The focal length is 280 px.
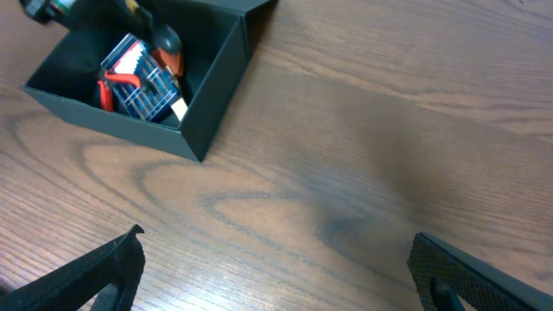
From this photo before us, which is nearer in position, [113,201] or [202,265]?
[202,265]

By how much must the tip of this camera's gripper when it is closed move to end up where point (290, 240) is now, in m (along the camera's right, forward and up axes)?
(0.019, 0.214, -0.060)

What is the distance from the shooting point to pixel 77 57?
362 mm

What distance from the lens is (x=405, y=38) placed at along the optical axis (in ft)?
1.457

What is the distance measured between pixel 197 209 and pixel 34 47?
1.278 ft

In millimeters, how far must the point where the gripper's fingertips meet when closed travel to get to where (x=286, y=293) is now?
220

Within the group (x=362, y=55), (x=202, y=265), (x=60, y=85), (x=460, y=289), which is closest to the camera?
(x=460, y=289)

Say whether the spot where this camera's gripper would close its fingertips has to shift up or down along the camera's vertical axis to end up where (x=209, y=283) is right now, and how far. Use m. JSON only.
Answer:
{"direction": "down", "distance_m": 0.100}

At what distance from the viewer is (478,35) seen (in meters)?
0.446

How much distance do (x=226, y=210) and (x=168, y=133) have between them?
108mm

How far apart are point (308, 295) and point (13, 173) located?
0.386 metres

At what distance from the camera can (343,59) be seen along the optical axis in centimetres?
42.5

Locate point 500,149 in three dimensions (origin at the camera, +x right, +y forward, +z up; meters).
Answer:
(0.290, 0.355, 0.005)

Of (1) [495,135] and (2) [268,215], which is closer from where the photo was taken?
(2) [268,215]

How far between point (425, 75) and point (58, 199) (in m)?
0.516

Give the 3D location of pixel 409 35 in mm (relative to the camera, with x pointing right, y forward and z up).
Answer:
(218, 446, 190)

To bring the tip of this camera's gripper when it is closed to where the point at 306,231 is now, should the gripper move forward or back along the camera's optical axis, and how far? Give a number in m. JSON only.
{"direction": "forward", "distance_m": 0.218}

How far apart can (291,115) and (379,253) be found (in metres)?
0.200

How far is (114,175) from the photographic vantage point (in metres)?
0.345

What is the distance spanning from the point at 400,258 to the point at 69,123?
443 millimetres

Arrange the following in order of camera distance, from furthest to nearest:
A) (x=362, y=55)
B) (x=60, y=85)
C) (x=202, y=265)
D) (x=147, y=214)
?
(x=362, y=55) → (x=60, y=85) → (x=147, y=214) → (x=202, y=265)

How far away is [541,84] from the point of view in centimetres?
40.1

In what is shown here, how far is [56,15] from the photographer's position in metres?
0.230

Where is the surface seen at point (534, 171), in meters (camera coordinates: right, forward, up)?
(0.320, 0.341, -0.021)

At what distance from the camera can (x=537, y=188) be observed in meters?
0.332

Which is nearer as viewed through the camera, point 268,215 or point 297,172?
point 268,215

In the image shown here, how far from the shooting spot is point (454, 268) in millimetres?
72
